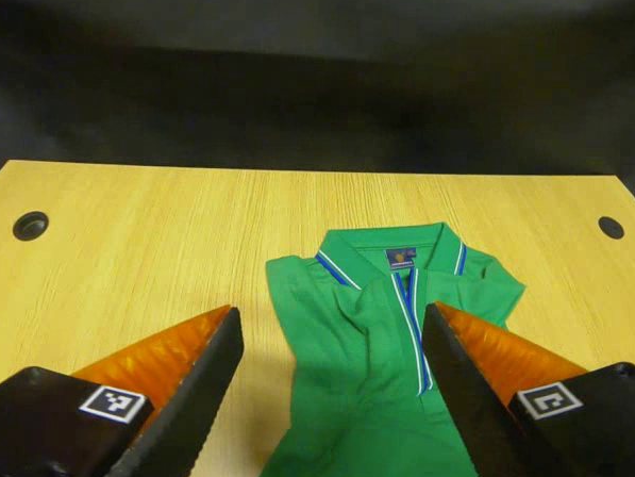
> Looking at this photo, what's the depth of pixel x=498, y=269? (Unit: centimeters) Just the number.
34.1
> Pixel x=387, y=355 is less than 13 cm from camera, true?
No.
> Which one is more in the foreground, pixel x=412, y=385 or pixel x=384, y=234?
pixel x=412, y=385
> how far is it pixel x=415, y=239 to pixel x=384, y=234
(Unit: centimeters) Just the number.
3.4
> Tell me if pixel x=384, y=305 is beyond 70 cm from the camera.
No.
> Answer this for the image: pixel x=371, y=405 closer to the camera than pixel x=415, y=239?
Yes.
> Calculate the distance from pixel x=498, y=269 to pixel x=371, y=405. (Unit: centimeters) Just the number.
21.5
